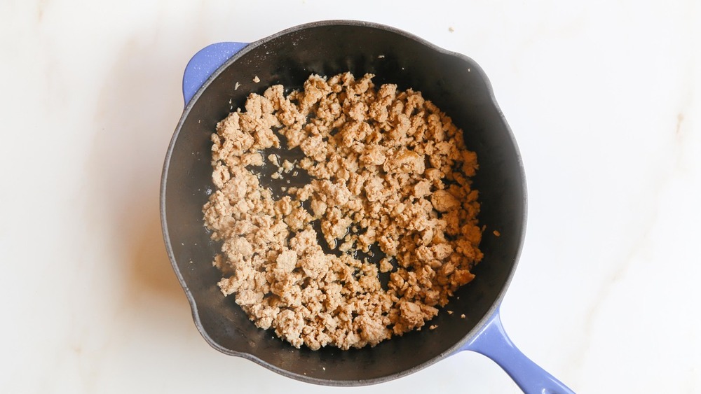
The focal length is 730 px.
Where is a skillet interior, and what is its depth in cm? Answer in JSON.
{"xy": [293, 71], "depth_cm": 54.6}
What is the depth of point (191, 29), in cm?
55.4
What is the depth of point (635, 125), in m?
0.558
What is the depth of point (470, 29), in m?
0.557
